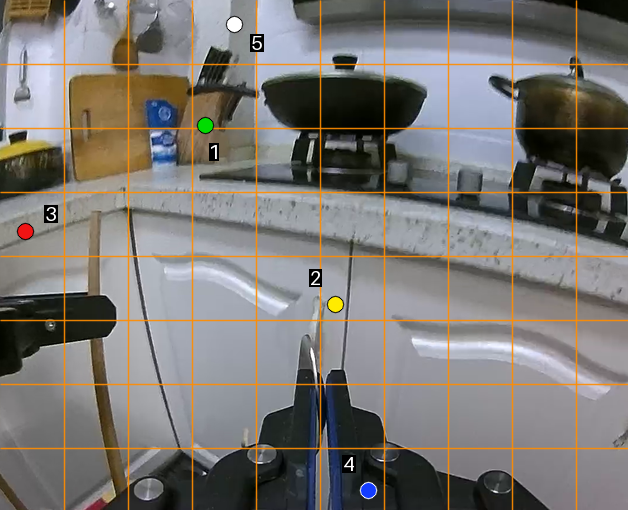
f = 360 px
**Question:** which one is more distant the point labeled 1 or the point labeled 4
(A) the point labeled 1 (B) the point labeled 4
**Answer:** A

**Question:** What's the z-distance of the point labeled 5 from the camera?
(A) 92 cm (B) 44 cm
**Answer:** A

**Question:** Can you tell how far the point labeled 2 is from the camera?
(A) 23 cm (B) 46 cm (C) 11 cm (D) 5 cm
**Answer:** B

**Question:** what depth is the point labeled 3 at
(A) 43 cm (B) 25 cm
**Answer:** A

